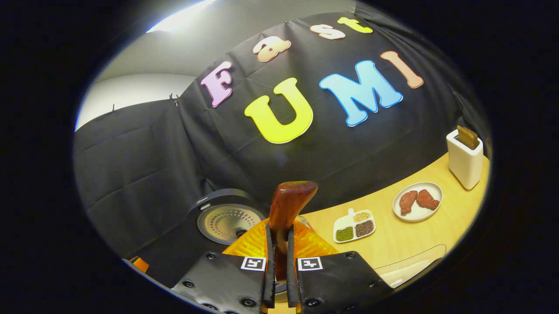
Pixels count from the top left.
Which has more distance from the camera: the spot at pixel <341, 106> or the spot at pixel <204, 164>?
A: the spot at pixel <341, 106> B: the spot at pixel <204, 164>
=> B
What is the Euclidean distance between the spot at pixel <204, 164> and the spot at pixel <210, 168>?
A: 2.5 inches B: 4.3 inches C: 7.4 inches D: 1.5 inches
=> A
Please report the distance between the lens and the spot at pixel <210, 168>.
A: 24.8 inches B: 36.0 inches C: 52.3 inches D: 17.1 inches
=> B
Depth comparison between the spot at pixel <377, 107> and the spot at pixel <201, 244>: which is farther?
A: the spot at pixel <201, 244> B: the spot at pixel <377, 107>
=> A
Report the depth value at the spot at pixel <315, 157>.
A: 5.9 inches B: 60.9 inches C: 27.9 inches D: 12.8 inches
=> C
